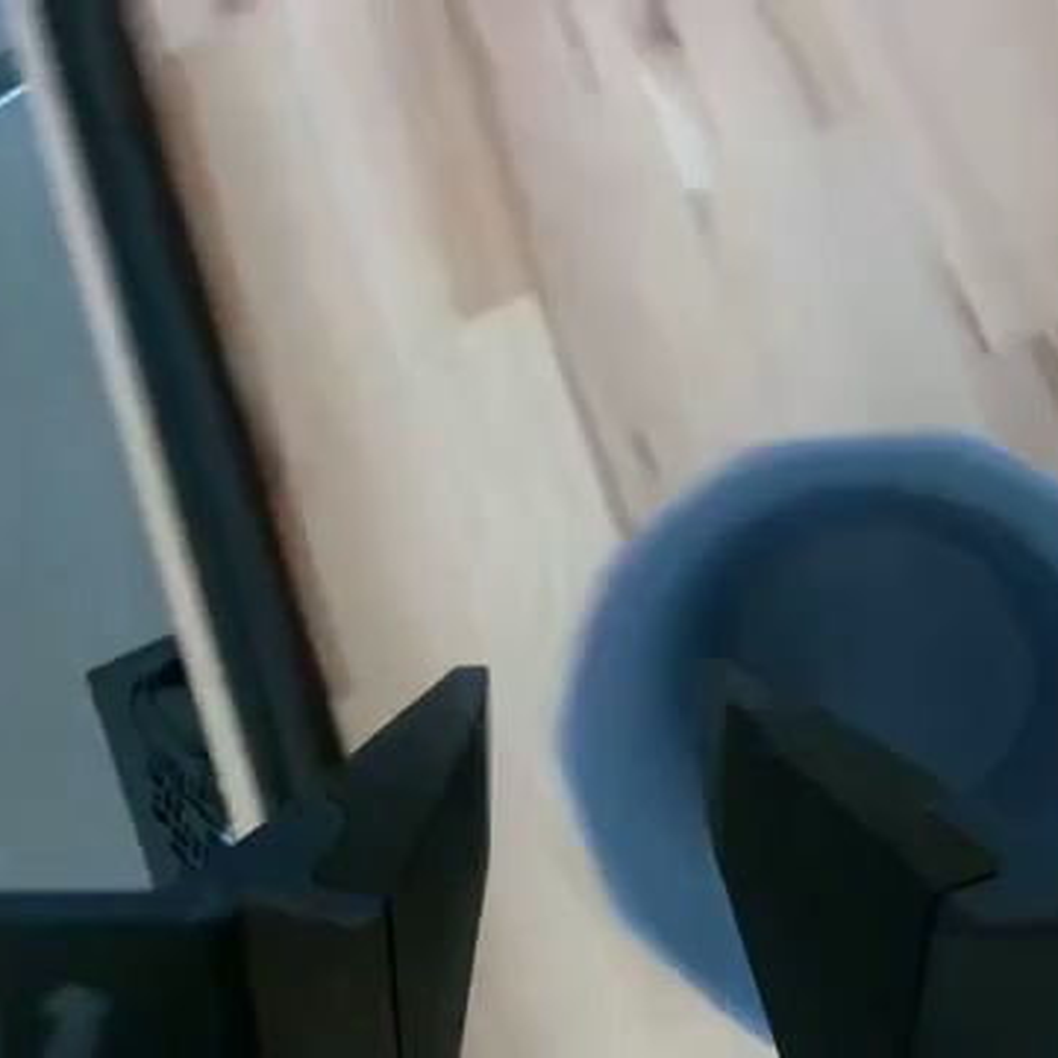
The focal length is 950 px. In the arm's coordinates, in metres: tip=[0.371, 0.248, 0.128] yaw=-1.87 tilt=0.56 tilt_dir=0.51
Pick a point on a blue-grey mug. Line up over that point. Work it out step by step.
Blue-grey mug: at (880, 568)
Spot straight below the gripper: (773, 631)
Offset right in the picture ~ 0.025 m
Offset up in the picture ~ 0.015 m
Picture right, in the arm's axes = (cos(yaw), sin(yaw)) = (cos(-1.87), sin(-1.87)) = (-0.295, -0.956)
Picture up, in the arm's axes = (-sin(yaw), cos(yaw)) = (0.956, -0.295)
Move = offset right * picture right + offset up * picture up = 0.025 * (-0.295, -0.956) + 0.015 * (0.956, -0.295) = (0.007, -0.028) m
Target = tip + move = (0.371, 0.248) + (0.007, -0.028) = (0.378, 0.220) m
Distance to move = sqrt(0.007**2 + (-0.028)**2) = 0.029 m
Lined up before moving (within 0.02 m)? 0.029 >= 0.02, so no
